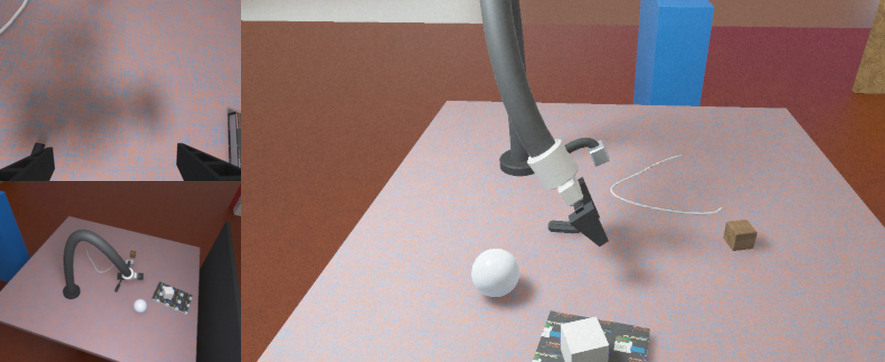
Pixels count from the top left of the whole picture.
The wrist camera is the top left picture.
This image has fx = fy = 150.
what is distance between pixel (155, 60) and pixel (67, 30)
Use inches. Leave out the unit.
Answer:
4.7
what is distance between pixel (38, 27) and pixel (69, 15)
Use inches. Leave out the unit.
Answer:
1.7
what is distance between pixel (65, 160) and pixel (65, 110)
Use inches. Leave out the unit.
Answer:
1.8
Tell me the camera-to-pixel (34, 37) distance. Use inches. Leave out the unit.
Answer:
6.9
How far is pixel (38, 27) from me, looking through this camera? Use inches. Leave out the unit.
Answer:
7.2
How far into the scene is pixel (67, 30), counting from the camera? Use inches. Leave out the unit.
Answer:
7.5
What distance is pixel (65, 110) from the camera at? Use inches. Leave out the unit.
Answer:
6.0
